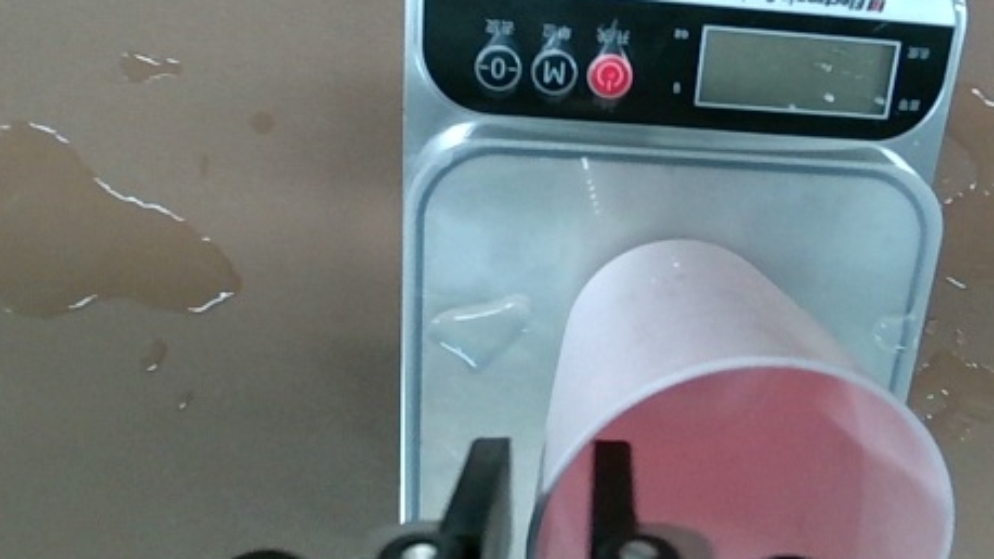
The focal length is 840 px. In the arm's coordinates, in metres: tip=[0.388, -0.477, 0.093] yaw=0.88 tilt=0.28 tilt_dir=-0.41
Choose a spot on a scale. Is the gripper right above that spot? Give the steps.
Scale: at (650, 198)
Where the gripper would land: (549, 493)
Offset right in the picture ≈ 0.029 m
Offset up in the picture ≈ 0.032 m
Picture right, in the arm's axes = (cos(yaw), sin(yaw)) = (cos(0.88), sin(0.88)) = (0.637, 0.771)
Picture up, in the arm's axes = (-sin(yaw), cos(yaw)) = (-0.771, 0.637)
Move = offset right × picture right + offset up × picture up = 0.029 × (0.637, 0.771) + 0.032 × (-0.771, 0.637) = (-0.006, 0.043) m
Target = tip + move = (0.388, -0.477) + (-0.006, 0.043) = (0.382, -0.434) m
Length of the move = √((-0.006)² + 0.043²) = 0.043 m
Lined up (within 0.02 m)? 0.043 ≥ 0.02, so no
